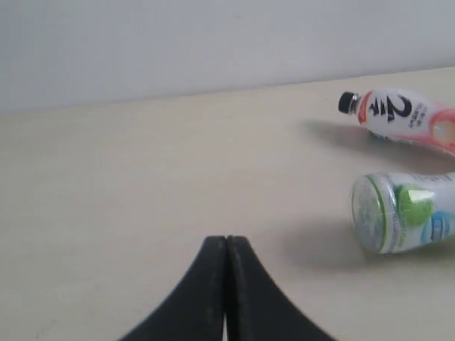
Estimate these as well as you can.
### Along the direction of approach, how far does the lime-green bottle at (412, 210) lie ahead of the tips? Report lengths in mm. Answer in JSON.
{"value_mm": 177}

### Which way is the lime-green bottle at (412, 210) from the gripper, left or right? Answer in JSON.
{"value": "right"}

